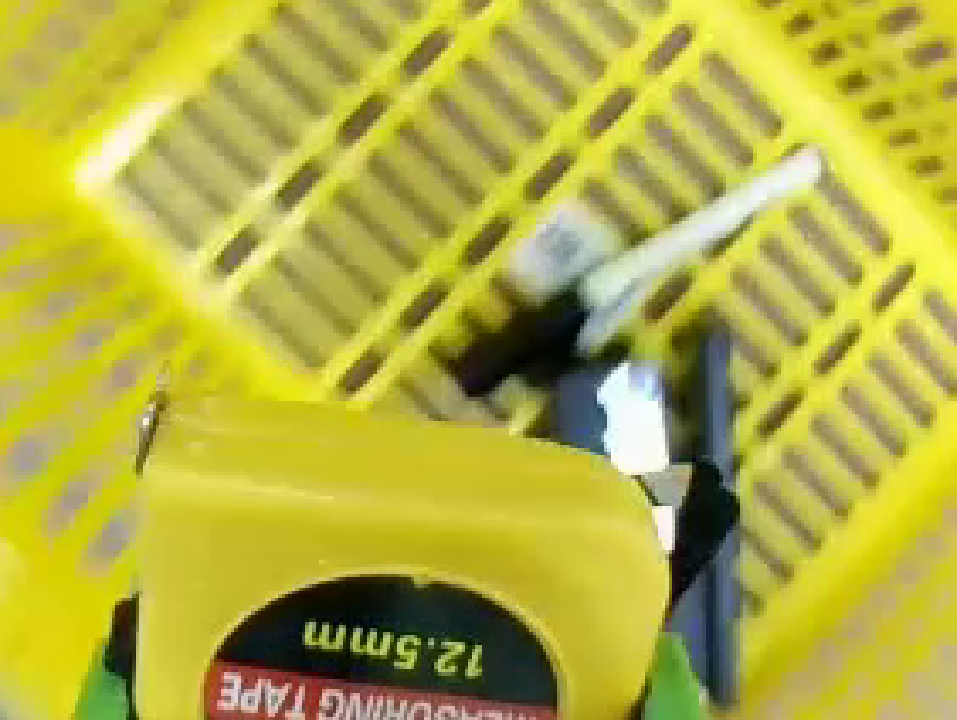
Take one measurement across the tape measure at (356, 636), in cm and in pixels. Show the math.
True size ≈ 5.1 cm
Edge pixels: (140, 615), (646, 666)
Apparent size = √((646 - 140)² + (666 - 615)²) = 509 px
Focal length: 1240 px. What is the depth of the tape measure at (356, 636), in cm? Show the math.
Depth = focal length · true size / apparent size = 1240 · 5.1 / 509 = 12.4 cm
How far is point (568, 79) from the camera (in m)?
0.375
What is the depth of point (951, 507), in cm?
36.4
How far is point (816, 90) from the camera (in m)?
0.370
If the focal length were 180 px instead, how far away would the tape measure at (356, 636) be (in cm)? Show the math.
Depth = focal length · true size / apparent size = 180 · 5.1 / 509 = 1.8 cm
